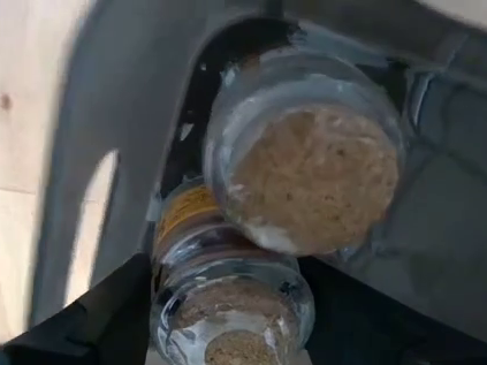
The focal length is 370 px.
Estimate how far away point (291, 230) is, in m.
0.069
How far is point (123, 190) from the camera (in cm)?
14.3
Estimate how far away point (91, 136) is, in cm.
13.4
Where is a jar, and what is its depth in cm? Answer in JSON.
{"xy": [231, 316], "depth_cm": 7.9}
